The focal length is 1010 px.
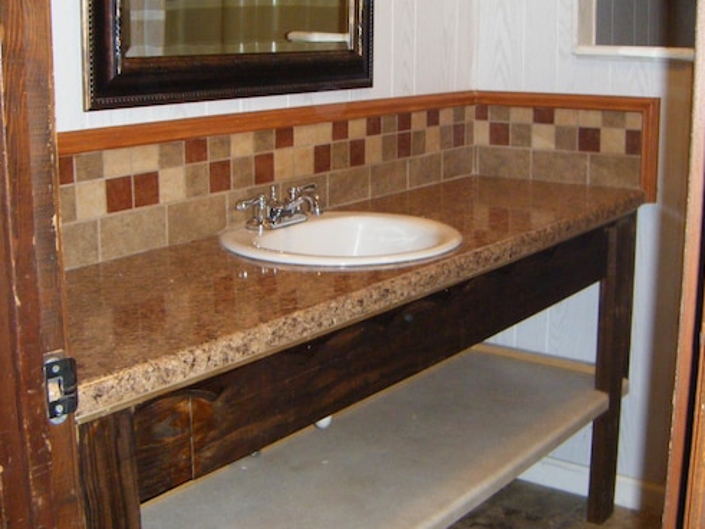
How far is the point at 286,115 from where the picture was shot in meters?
2.19

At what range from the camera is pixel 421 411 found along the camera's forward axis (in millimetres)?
2364

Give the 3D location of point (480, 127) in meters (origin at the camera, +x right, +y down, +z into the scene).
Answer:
(0.36, -0.39, 2.87)

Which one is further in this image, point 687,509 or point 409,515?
point 409,515

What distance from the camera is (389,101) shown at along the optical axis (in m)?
2.53

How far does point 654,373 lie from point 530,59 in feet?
3.00

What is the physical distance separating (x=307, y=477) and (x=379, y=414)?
398 mm

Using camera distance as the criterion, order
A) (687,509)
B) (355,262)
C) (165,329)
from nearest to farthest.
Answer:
(687,509) < (165,329) < (355,262)

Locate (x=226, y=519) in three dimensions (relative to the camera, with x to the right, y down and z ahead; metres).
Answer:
(-0.22, 0.45, 1.80)

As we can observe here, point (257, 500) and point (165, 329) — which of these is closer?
point (165, 329)

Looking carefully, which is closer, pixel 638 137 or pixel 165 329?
pixel 165 329

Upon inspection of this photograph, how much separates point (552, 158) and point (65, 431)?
195 centimetres

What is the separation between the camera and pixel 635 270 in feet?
8.92

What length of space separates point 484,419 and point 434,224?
0.51 metres

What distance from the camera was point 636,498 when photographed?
2828 mm

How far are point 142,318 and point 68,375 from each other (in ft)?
1.42

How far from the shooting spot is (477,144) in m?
2.89

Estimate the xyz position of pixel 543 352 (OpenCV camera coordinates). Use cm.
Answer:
(55, 25, 293)

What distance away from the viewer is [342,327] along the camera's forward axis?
5.33 ft

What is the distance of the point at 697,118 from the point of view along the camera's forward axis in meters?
0.65

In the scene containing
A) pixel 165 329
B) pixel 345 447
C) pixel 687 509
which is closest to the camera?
pixel 687 509

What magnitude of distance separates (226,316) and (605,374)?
1.41 metres

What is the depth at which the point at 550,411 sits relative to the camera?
7.97 ft
